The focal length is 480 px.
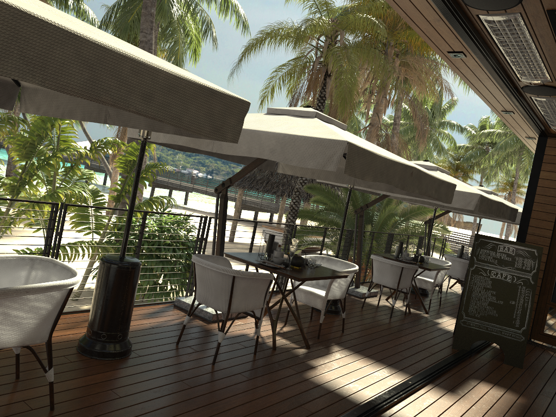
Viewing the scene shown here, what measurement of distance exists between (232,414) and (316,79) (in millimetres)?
11632

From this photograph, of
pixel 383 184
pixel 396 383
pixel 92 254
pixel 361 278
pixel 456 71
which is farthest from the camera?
pixel 361 278

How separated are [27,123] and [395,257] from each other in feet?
21.8

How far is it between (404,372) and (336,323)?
1348mm

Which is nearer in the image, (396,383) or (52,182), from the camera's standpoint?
(396,383)

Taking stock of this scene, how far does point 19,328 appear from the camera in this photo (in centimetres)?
249

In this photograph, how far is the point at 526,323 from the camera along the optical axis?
5563 mm

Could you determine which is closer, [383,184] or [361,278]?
[383,184]

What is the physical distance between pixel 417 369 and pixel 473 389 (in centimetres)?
52

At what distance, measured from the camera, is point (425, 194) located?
4.37m

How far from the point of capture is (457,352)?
18.0 ft

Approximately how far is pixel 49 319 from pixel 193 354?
5.21 ft

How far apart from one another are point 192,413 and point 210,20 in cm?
2241

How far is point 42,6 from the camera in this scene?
6.62 feet

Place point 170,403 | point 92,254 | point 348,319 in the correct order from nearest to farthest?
point 170,403, point 348,319, point 92,254

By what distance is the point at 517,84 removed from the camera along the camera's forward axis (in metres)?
4.90

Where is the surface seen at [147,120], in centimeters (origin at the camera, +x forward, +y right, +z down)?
(277, -75, -45)

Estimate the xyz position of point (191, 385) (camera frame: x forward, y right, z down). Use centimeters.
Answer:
(339, -61, 131)

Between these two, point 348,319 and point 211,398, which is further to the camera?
point 348,319

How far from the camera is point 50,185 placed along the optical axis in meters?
10.5

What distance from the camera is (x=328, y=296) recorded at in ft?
16.6

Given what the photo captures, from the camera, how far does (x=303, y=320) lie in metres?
5.66

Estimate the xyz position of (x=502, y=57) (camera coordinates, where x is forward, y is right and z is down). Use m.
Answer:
(4.20, 1.96, -1.24)
